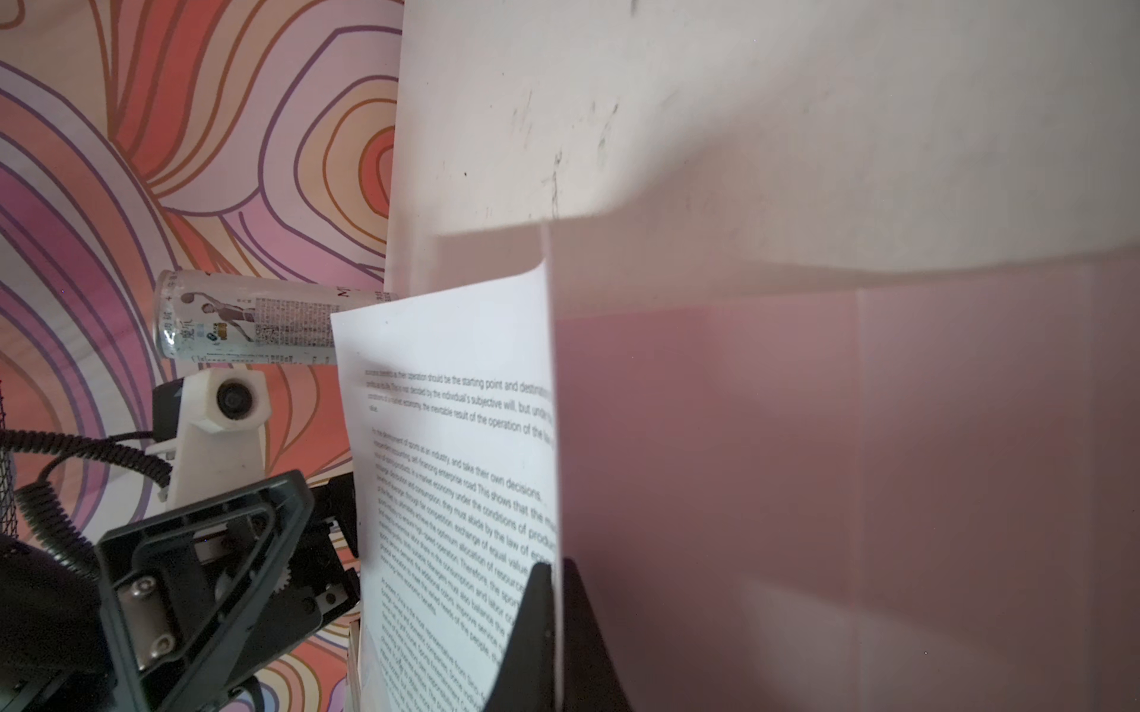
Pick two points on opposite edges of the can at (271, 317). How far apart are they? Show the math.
Physical span ≈ 5.4 cm
Edge pixels: (267, 363), (276, 280)
Span in the image = sqrt((276 - 267)^2 + (363 - 280)^2) = 83 px
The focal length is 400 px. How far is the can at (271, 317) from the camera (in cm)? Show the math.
Depth = focal length * physical span / span in the image = 400 * 5.4 / 83 = 26.0 cm
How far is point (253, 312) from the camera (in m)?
0.26
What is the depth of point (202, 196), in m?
0.37
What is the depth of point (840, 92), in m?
0.06
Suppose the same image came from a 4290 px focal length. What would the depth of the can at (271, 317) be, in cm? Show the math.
Depth = focal length * physical span / span in the image = 4290 * 5.4 / 83 = 279.1 cm
